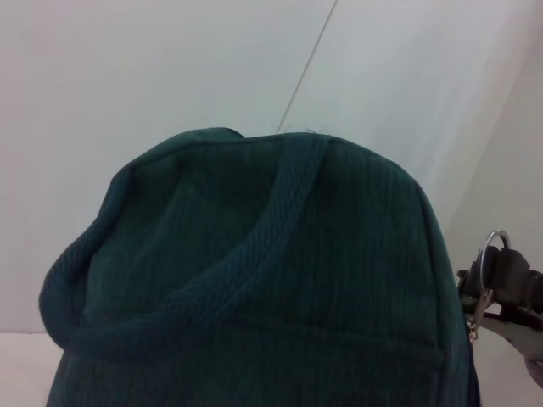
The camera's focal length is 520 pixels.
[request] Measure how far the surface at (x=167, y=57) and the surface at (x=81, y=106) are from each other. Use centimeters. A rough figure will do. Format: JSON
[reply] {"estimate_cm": 9}
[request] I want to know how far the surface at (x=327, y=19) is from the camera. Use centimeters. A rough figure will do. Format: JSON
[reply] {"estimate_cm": 62}
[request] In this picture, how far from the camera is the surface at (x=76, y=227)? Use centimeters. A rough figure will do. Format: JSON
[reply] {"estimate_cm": 46}
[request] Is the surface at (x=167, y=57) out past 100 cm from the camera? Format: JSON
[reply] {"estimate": false}
